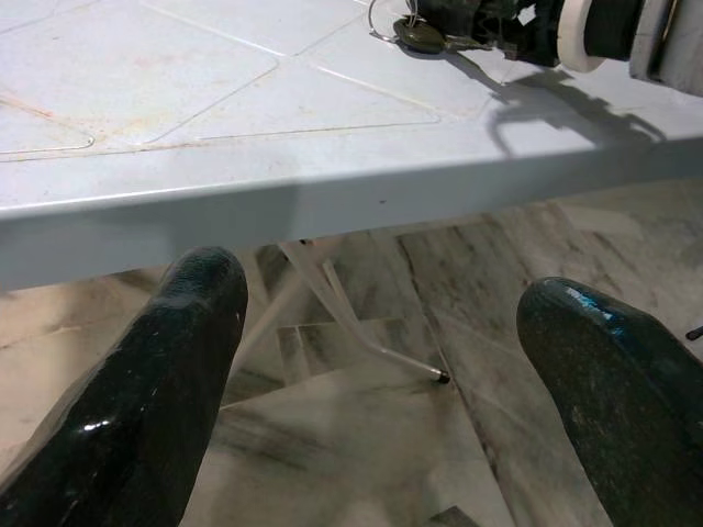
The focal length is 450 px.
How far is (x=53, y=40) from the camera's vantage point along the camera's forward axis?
9.11 inches

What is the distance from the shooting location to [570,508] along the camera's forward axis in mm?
842

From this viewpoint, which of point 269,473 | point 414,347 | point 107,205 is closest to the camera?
point 107,205

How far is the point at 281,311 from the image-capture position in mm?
727

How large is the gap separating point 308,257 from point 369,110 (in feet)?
1.231

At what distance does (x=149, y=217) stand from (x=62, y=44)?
133 mm

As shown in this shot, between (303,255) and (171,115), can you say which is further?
(303,255)

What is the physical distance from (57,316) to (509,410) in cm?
92.6

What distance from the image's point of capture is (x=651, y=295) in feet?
4.013

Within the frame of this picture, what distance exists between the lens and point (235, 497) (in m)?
0.791

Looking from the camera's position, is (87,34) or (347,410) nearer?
(87,34)

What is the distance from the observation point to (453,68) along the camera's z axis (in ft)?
0.921

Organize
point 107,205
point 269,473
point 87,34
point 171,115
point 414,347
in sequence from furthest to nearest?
1. point 414,347
2. point 269,473
3. point 87,34
4. point 171,115
5. point 107,205

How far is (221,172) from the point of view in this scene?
186 mm

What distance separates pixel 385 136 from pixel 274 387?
2.406 ft

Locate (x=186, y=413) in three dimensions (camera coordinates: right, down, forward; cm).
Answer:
(-2.5, 2.3, 6.8)

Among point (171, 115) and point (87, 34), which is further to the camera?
point (87, 34)

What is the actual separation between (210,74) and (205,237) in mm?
102

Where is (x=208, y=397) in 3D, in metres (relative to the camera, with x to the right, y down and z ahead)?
(-0.025, 0.023, 0.077)

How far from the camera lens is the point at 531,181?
241 millimetres

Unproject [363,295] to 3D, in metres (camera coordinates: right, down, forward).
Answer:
(0.023, 0.072, 1.017)

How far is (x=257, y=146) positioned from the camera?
20.2cm

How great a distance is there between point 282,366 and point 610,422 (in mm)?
857
